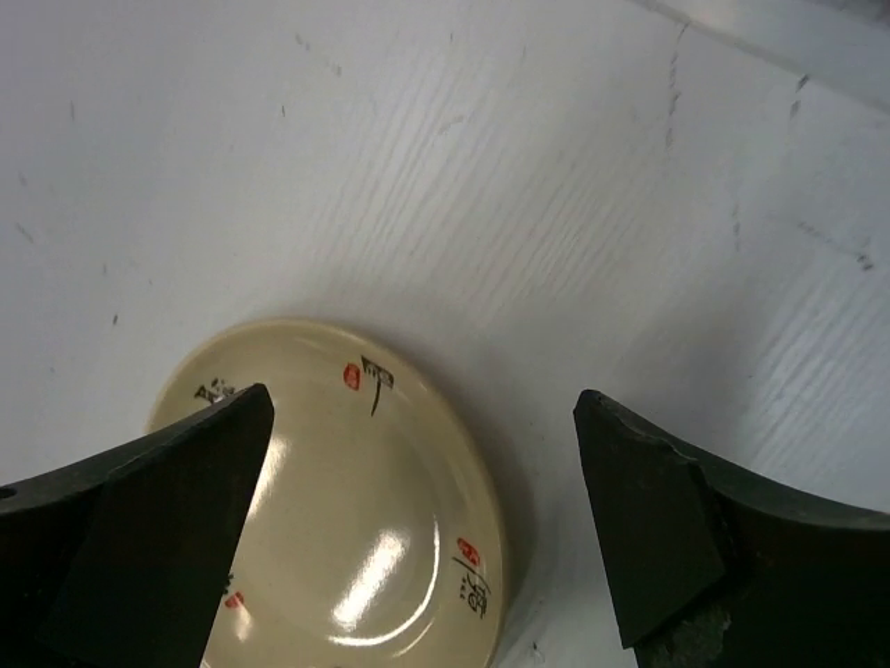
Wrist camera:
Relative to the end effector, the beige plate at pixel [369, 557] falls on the left.
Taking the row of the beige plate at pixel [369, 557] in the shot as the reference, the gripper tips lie above it.
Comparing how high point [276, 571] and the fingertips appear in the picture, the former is lower.
